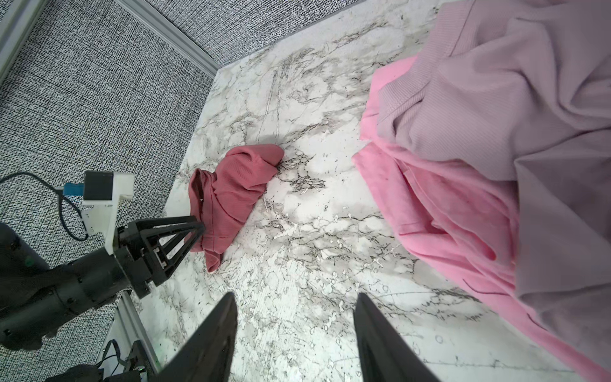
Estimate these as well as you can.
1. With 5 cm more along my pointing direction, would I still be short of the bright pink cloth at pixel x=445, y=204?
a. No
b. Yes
b
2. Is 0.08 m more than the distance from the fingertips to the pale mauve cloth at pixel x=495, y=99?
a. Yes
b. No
b
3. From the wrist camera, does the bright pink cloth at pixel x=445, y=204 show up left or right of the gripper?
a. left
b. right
b
